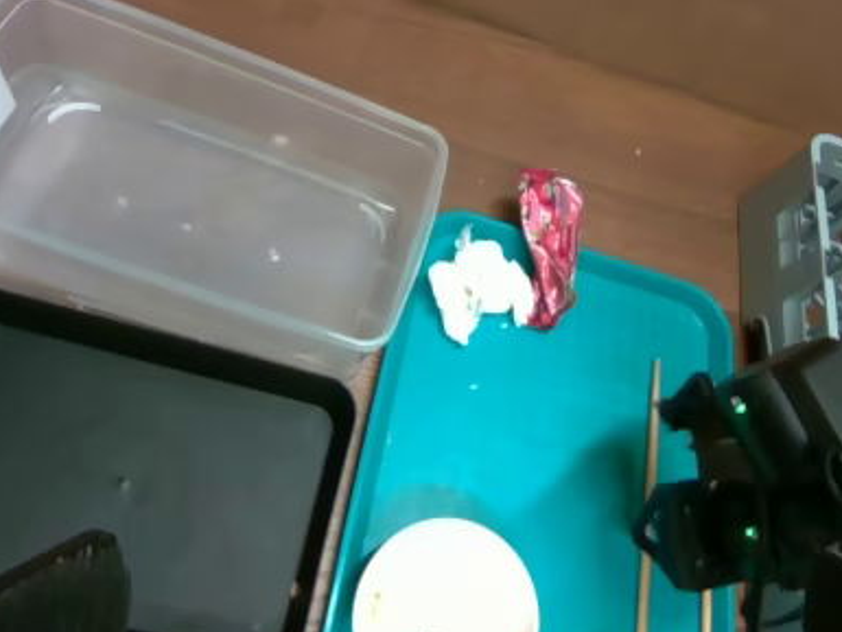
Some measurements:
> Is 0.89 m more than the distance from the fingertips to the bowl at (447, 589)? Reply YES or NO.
YES.
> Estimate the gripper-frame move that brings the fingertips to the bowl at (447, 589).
Left by 0.016 m, down by 0.304 m, forward by 0.280 m.
